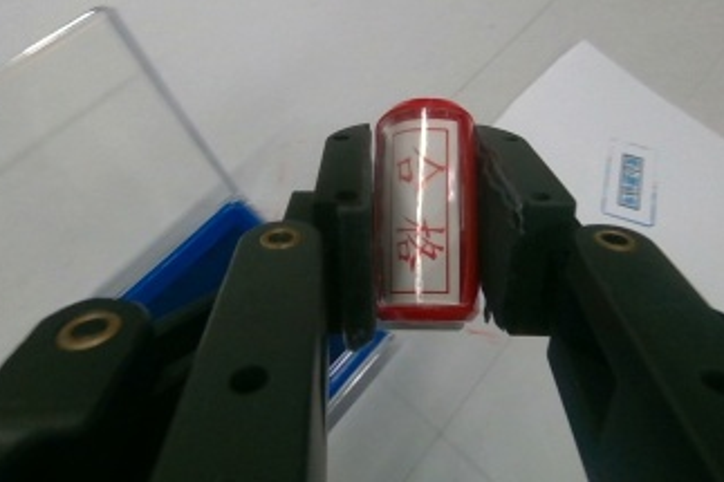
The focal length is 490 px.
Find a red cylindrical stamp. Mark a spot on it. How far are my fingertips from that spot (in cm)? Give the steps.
Where the fingertips would meet: pixel (409, 192), depth ≈ 10.8 cm
Red cylindrical stamp: pixel (424, 171), depth ≈ 10.3 cm
Ahead = object depth − fingertip depth = 10.3 − 10.8 = -0.5 cm
Right of the fingertips ≈ 0.3 cm
Down from the fingertips ≈ -0.4 cm
Distance = √(ahead² + right² + down²) = √((-0.5)² + 0.3² + (-0.4)²) = 0.7 cm
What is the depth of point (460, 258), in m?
0.102
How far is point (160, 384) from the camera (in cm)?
6.6
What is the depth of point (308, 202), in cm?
9.5
